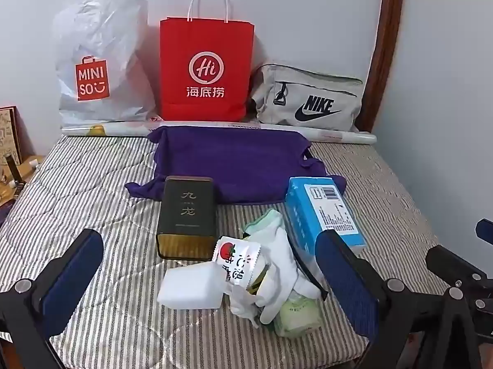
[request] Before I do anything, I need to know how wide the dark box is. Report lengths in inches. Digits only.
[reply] 3.0
